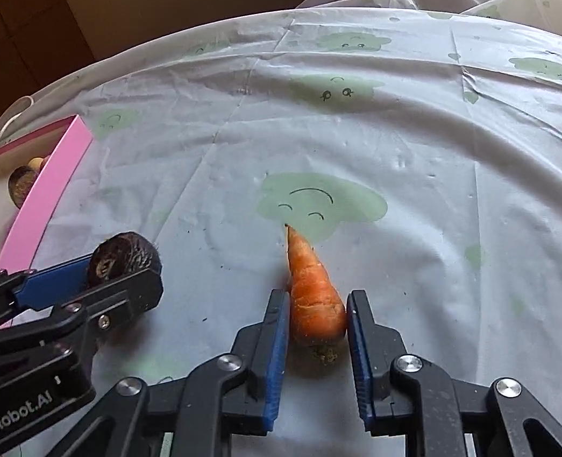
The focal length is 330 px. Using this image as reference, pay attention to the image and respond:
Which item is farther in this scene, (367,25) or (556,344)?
(367,25)

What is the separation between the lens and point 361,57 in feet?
0.787

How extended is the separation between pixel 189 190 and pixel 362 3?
40.4 centimetres

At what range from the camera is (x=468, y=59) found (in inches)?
8.50

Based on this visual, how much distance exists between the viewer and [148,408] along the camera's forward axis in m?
0.069

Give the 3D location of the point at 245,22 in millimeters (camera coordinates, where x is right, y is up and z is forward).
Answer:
(-46, 233, 324)

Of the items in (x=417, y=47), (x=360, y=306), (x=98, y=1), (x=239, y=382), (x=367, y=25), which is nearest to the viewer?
(x=239, y=382)

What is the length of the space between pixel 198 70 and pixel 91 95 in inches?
6.10

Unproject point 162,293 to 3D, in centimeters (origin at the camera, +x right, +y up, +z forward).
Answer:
(-5.5, -3.0, 14.6)

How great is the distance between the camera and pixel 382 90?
0.666 feet

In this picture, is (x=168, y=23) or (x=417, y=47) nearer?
(x=417, y=47)

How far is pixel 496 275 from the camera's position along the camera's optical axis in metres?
0.121

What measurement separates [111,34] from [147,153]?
61.74 inches

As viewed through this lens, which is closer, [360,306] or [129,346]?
[360,306]

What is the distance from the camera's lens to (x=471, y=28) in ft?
0.817

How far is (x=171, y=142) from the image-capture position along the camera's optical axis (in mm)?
236

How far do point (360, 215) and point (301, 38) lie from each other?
22.2 centimetres

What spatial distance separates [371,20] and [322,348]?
321mm

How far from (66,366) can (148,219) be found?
0.124m

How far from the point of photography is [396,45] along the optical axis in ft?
0.811

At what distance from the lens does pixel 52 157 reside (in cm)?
22.4

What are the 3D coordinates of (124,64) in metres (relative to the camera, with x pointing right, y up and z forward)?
(-0.205, 0.203, 0.350)

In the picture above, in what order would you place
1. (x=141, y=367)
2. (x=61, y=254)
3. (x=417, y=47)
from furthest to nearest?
(x=417, y=47) > (x=61, y=254) > (x=141, y=367)
